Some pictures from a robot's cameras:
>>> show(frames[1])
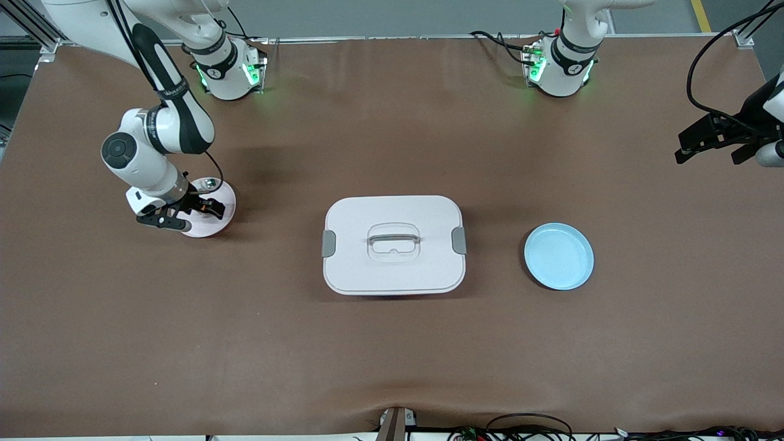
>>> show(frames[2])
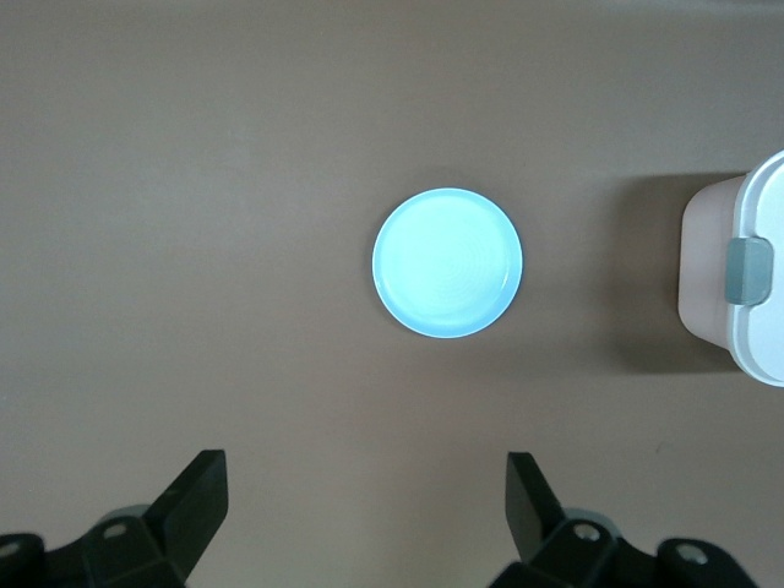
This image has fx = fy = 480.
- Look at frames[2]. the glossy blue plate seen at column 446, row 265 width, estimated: 186 mm
